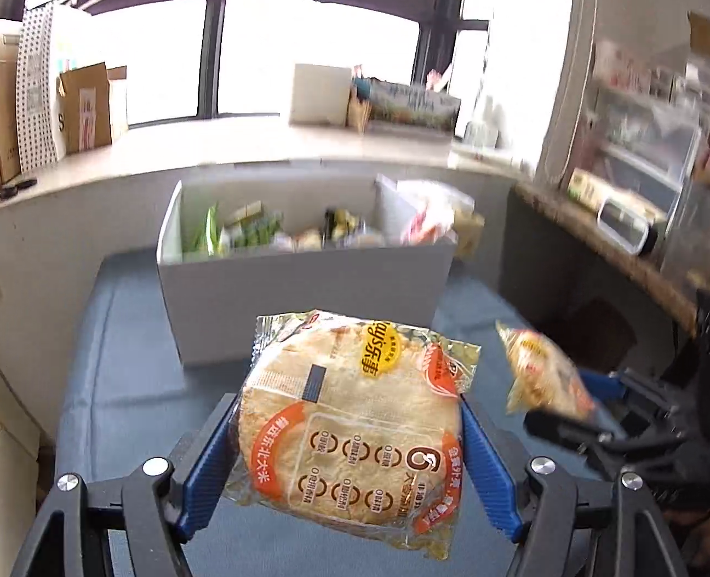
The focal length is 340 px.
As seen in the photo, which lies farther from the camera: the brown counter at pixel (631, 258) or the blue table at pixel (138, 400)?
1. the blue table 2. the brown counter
2

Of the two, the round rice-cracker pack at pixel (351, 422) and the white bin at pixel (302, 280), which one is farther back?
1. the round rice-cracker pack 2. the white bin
2

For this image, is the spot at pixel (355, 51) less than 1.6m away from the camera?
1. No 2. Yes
2

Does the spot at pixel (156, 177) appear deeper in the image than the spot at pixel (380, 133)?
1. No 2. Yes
1

